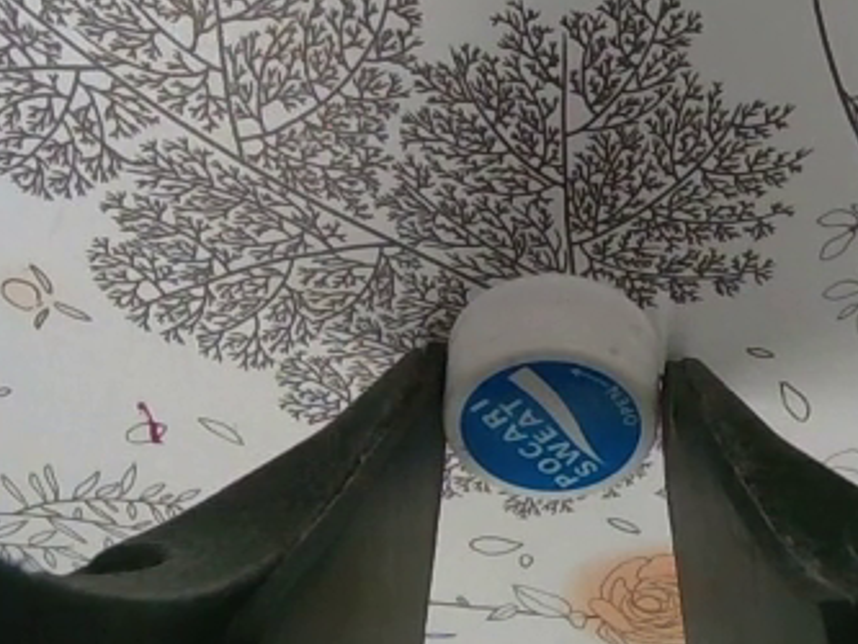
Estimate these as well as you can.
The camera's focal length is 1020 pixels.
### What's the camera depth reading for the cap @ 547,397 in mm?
Approx. 135 mm.

